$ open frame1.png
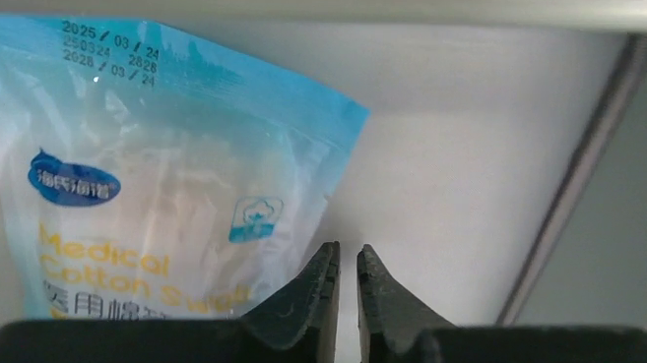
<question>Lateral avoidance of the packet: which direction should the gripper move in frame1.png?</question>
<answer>Right</answer>
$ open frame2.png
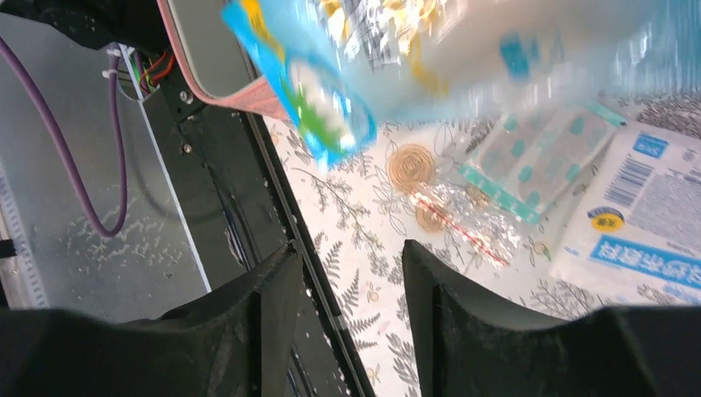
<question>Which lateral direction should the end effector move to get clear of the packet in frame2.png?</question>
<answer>Left</answer>
